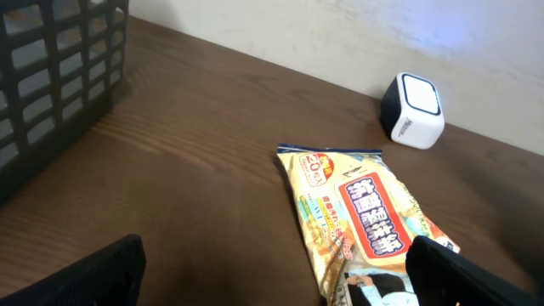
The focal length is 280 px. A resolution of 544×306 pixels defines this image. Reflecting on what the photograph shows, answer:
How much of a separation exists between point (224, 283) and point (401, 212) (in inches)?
6.69

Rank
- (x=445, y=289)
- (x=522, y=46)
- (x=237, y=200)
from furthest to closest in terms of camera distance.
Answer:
(x=522, y=46) → (x=237, y=200) → (x=445, y=289)

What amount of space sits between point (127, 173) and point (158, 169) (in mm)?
29

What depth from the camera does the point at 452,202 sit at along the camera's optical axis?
0.41 meters

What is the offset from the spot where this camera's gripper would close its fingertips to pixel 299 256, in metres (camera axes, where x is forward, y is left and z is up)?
(0.171, -0.026, -0.066)

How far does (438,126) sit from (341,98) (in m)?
0.18

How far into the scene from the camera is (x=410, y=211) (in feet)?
0.83

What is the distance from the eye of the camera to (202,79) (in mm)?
453

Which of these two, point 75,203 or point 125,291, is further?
point 75,203

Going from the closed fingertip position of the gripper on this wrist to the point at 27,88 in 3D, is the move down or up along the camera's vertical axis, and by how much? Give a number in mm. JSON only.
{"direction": "up", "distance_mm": 78}

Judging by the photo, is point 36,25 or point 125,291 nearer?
point 125,291

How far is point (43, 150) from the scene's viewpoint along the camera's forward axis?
0.774ft

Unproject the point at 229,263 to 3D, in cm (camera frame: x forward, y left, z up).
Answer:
(23.9, 3.9, -9.6)

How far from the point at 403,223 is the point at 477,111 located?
1.746 feet

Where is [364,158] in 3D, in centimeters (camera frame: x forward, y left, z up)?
(29.7, -9.7, -0.5)

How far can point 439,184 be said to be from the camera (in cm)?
43.6

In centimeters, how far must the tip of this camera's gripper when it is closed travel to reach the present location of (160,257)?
16.8

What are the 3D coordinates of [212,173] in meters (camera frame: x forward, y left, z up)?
(0.309, 0.070, -0.023)

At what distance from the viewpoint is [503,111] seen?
617mm

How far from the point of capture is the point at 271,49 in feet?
1.89

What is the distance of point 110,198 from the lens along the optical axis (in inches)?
9.84

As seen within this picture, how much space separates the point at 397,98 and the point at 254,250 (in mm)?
381

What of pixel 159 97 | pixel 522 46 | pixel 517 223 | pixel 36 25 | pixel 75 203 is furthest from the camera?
pixel 522 46

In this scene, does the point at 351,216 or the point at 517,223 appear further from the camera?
the point at 517,223

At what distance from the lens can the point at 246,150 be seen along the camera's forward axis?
0.36m

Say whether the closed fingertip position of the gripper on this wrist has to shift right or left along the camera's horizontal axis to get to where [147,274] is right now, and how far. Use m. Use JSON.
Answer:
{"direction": "left", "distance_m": 0.098}

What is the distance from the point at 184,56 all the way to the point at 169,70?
0.199 feet
